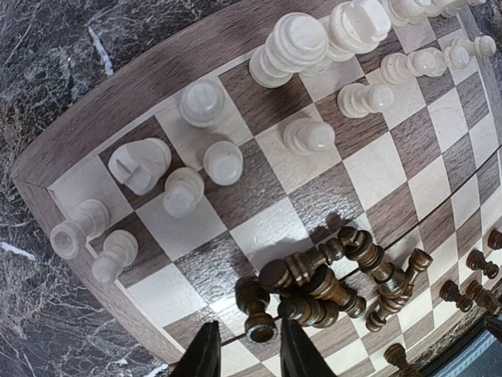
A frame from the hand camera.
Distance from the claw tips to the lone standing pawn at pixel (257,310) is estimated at 0.019m.
